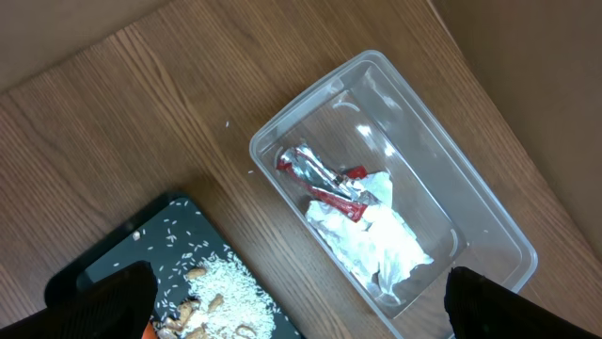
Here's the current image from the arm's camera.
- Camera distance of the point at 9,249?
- ~14.2 inches
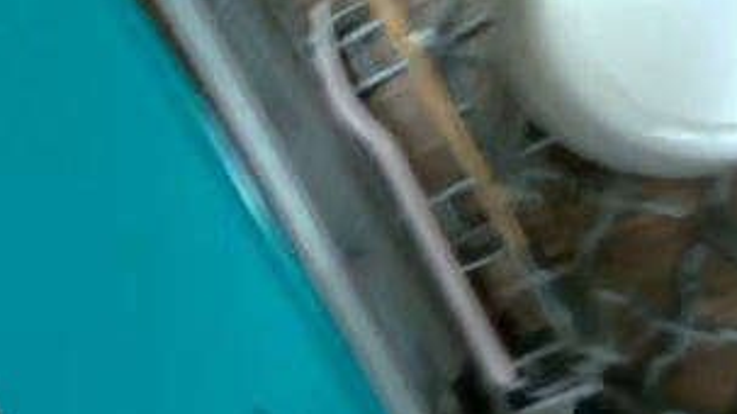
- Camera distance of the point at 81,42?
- ~13.3 inches
